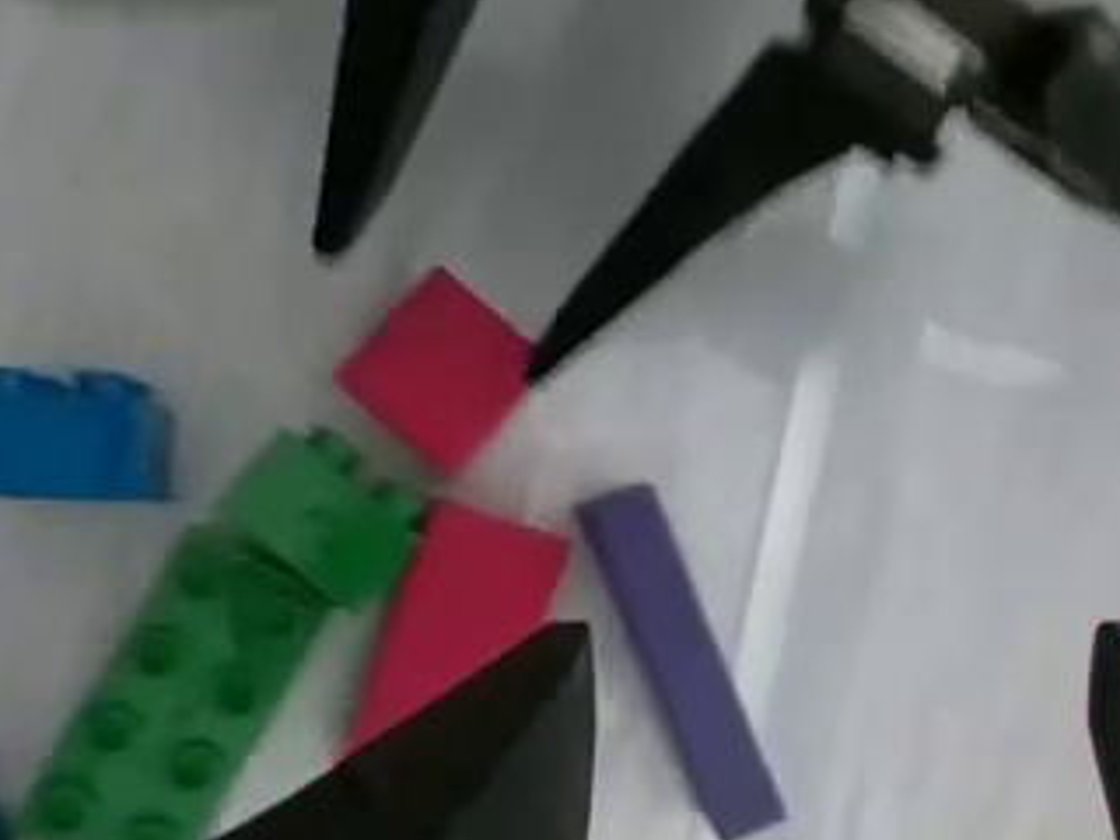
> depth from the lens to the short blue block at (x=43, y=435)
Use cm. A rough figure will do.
20
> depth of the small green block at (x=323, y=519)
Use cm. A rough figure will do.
21
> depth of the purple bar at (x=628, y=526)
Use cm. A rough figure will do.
24
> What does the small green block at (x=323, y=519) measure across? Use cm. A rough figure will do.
2
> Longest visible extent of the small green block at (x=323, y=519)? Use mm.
34
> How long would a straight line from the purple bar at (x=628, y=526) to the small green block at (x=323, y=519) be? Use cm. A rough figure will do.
6
